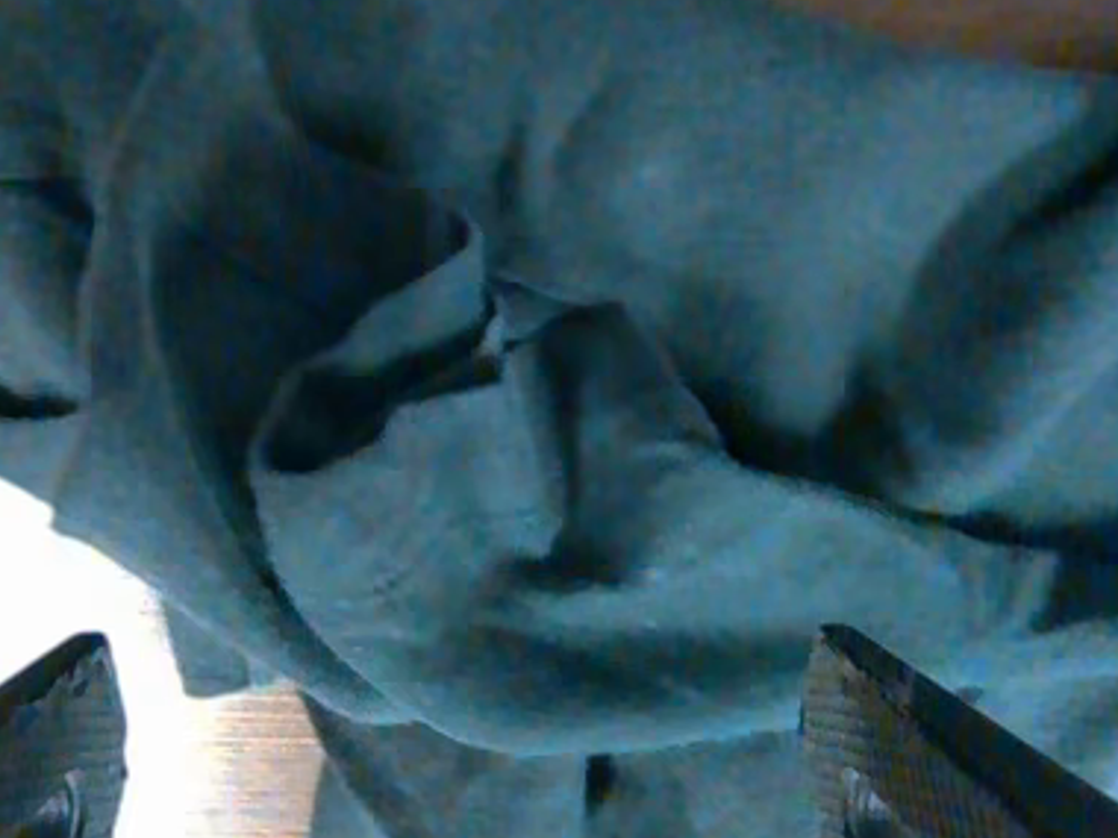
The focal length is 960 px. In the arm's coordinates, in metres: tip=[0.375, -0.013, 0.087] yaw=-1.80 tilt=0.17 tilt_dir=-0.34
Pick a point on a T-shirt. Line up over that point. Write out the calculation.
T-shirt: at (581, 324)
Where the gripper would land: (459, 425)
Offset right in the picture ≈ 0.023 m
Offset up in the picture ≈ 0.011 m
Picture right, in the arm's axes = (cos(yaw), sin(yaw)) = (cos(-1.80), sin(-1.80)) = (-0.227, -0.974)
Picture up, in the arm's axes = (-sin(yaw), cos(yaw)) = (0.974, -0.227)
Move = offset right * picture right + offset up * picture up = 0.023 * (-0.227, -0.974) + 0.011 * (0.974, -0.227) = (0.005, -0.025) m
New position = tip + move = (0.375, -0.013) + (0.005, -0.025) = (0.380, -0.038) m
Length of the move = sqrt(0.005^2 + (-0.025)^2) = 0.025 m
Lined up before the move (within 0.02 m)? 0.025 >= 0.02, so no
